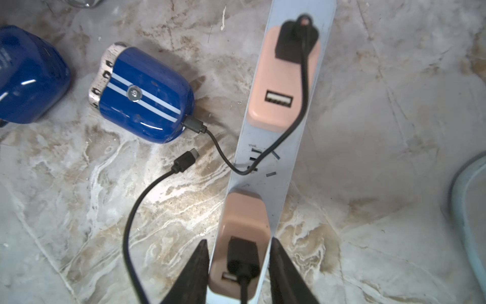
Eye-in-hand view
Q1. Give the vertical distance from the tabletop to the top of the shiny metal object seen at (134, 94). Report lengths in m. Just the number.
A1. 0.034

